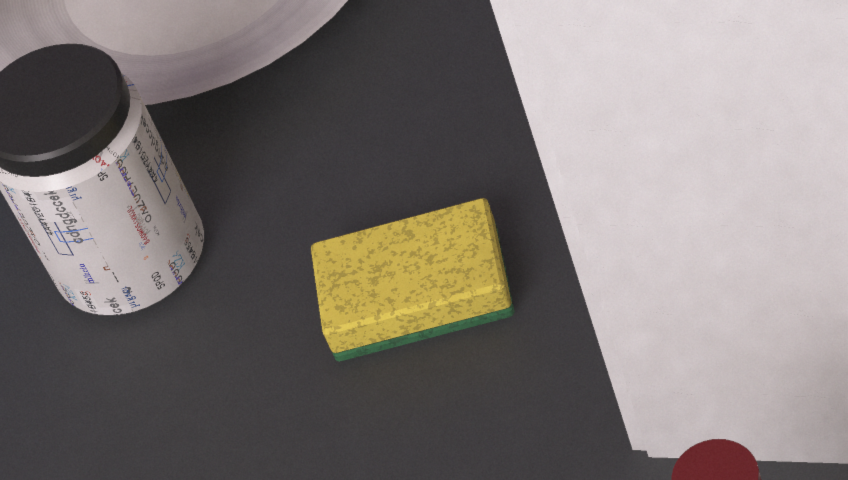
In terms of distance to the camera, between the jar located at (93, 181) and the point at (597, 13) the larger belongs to the jar located at (93, 181).
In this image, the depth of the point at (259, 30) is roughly 133 centimeters.
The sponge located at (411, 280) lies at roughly 117 centimeters from the camera.
